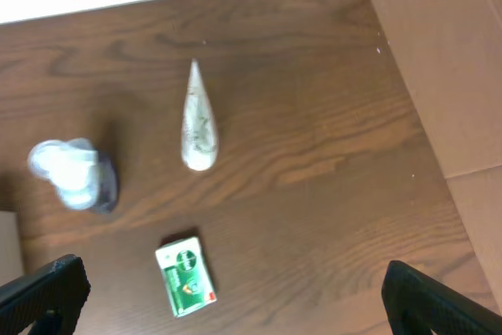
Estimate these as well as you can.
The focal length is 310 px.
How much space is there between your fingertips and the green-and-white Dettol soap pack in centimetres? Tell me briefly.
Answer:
Around 32.8 centimetres to the green-and-white Dettol soap pack.
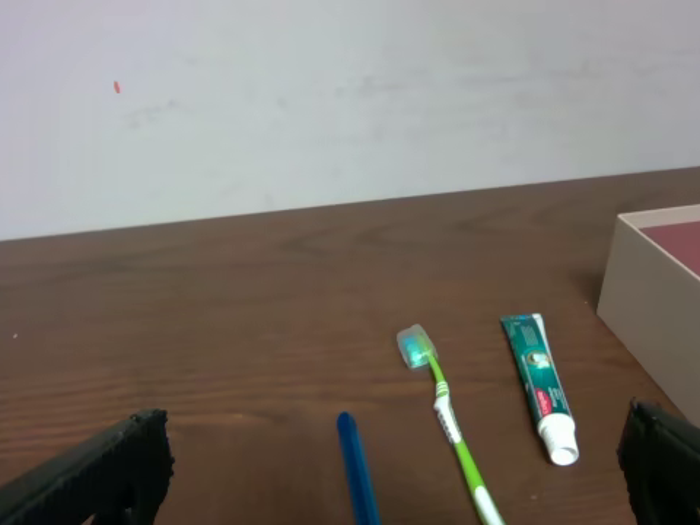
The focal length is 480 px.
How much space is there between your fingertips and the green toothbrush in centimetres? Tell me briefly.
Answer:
Around 26.4 centimetres to the green toothbrush.
